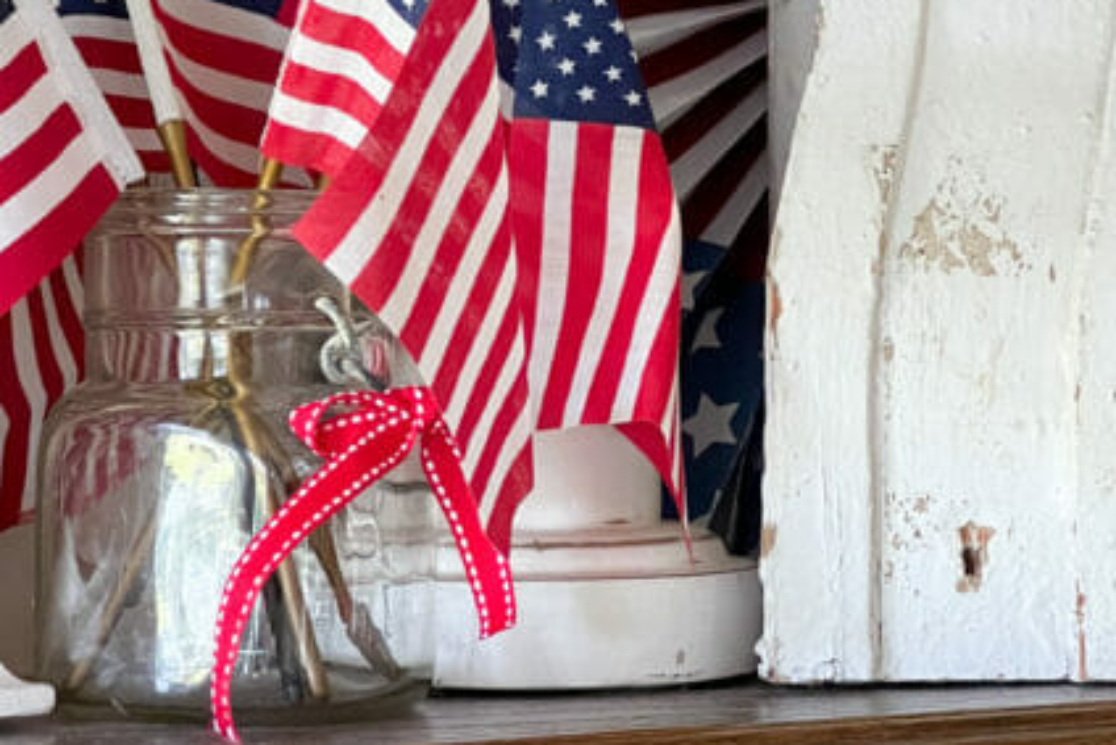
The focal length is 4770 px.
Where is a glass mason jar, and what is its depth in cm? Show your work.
Pixel: (222, 475)
Endpoints: (185, 190), (248, 717)
Apparent span = √((248 − 185)² + (717 − 190)²) = 531 px
Physical span ≈ 13.0 cm
Depth = focal length × physical span ÷ apparent span = 4770 × 13.0 ÷ 531 = 116.8 cm
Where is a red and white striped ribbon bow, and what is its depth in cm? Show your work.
Pixel: (343, 477)
Endpoints: (211, 675), (451, 433)
Apparent span = √((451 − 211)² + (675 − 433)²) = 341 px
Physical span ≈ 8.2 cm
Depth = focal length × physical span ÷ apparent span = 4770 × 8.2 ÷ 341 = 114.7 cm
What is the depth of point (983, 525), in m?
1.206
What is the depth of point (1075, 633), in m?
1.202
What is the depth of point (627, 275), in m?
1.213
